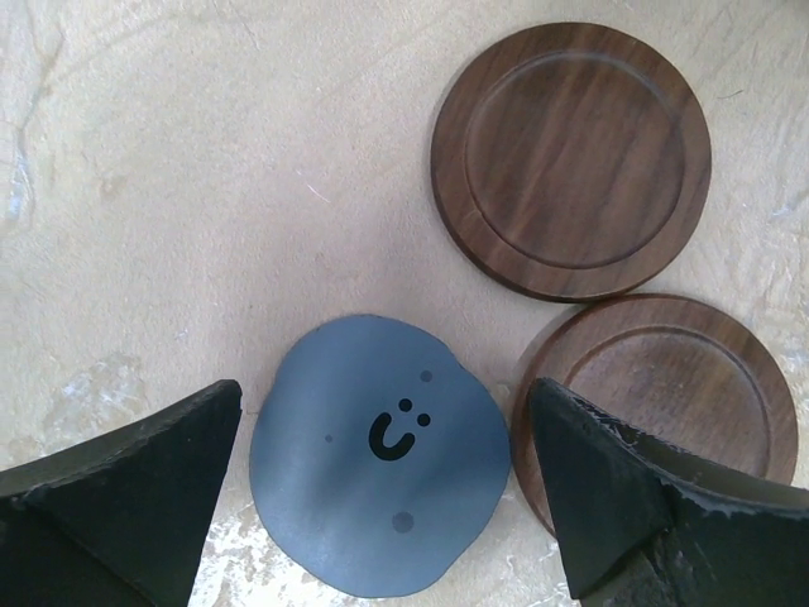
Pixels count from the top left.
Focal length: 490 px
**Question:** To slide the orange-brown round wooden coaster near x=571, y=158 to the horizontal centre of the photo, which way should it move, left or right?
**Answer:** Left

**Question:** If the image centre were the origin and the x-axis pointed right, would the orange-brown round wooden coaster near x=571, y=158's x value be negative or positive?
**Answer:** Positive

